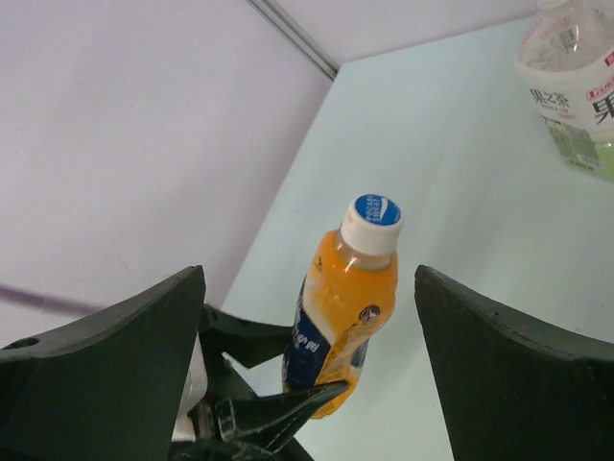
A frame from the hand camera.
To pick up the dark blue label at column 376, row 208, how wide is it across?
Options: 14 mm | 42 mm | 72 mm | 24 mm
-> 24 mm
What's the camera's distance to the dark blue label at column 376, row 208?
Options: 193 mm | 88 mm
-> 193 mm
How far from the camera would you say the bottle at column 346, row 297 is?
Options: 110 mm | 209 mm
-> 209 mm
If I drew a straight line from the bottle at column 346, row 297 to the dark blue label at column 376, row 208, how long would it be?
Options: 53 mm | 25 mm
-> 53 mm
